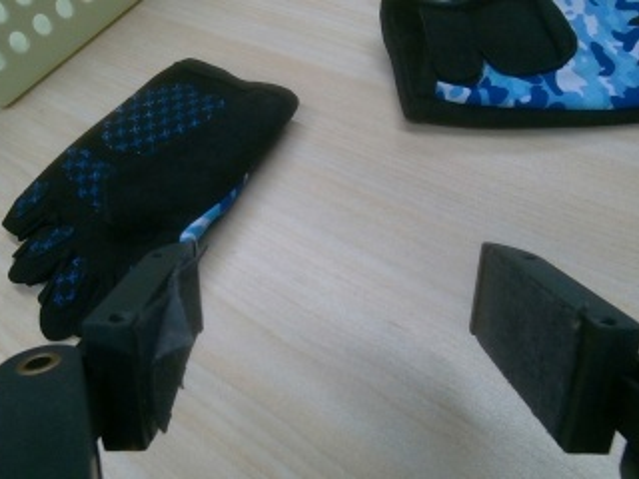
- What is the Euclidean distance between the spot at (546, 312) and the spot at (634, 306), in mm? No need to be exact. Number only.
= 80
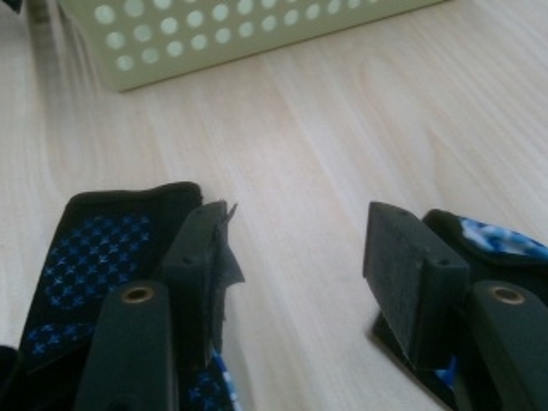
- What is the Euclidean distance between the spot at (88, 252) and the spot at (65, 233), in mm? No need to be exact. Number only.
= 16
